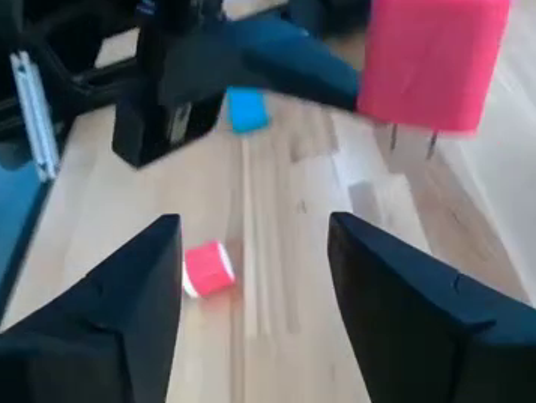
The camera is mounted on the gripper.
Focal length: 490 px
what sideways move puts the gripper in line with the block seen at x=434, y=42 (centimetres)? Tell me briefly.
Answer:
4 cm to the right.
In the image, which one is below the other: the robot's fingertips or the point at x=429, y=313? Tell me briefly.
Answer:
The point at x=429, y=313 appears below the robot's fingertips in the image.
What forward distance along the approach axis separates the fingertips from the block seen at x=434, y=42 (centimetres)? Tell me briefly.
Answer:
About 3 cm, forward only.
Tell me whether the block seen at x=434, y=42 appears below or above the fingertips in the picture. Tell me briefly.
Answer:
The block seen at x=434, y=42 appears above the fingertips in the picture.
